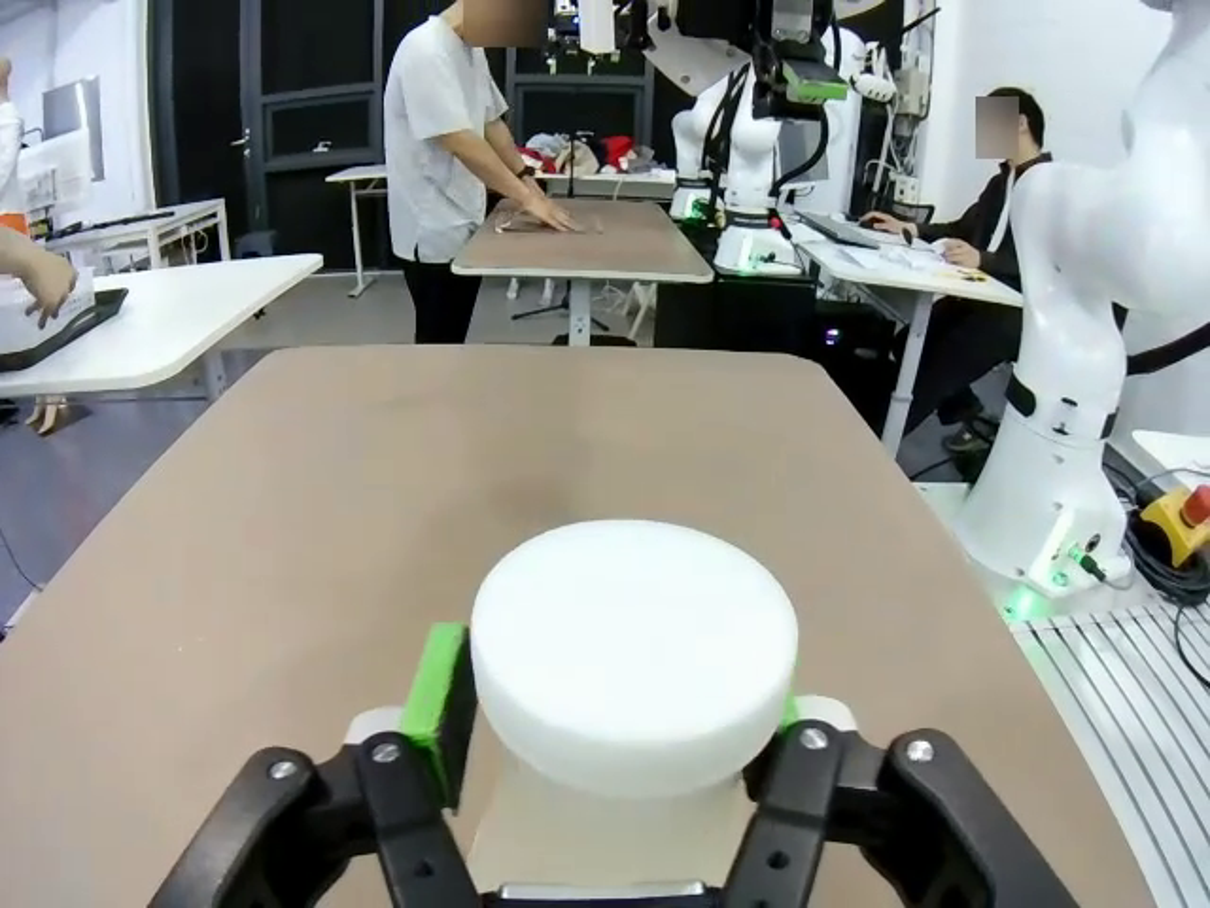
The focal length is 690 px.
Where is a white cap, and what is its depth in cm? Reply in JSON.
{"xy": [636, 642], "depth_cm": 9.5}
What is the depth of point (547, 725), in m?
0.085
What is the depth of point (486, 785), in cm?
25.8
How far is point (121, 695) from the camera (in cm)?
27.3
